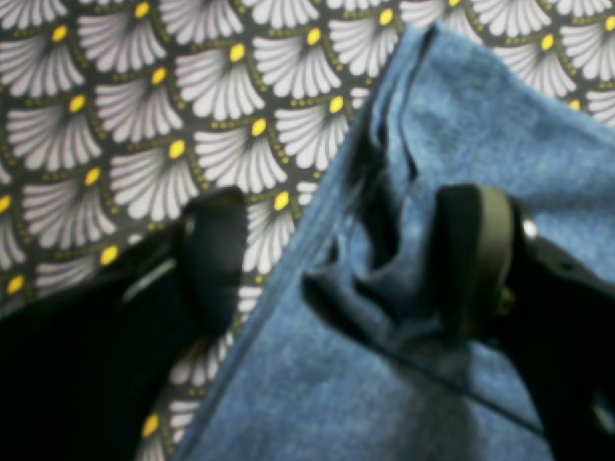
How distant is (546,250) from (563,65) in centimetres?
9.3

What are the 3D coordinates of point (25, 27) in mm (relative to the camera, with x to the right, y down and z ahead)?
(-99, -72, 137)

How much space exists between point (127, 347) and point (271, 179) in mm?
68

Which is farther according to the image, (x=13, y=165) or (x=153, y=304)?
(x=13, y=165)

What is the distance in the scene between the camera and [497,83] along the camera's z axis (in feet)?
0.398

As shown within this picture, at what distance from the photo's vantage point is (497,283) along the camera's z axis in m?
0.078

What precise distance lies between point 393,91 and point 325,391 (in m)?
0.102

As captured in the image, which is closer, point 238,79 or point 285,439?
point 285,439

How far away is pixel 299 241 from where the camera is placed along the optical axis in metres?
0.120

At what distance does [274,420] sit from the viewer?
4.36 inches

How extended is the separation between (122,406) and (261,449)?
0.052m

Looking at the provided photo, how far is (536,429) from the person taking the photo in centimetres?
10.5

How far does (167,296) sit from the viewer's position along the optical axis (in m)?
0.080

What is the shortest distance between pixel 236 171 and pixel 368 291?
0.194ft

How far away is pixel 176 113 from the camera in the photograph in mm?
129

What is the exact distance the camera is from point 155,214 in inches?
4.88

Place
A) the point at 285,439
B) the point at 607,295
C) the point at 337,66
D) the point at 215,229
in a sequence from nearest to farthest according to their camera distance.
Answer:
the point at 607,295 → the point at 215,229 → the point at 285,439 → the point at 337,66

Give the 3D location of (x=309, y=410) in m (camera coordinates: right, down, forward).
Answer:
(0.001, 0.055, 0.111)

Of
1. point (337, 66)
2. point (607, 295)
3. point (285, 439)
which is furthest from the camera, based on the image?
point (337, 66)

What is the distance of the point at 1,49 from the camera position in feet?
0.447

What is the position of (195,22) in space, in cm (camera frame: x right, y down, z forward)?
(-3.9, -7.4, 13.4)

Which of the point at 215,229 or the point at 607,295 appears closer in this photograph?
the point at 607,295

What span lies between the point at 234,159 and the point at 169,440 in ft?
0.294
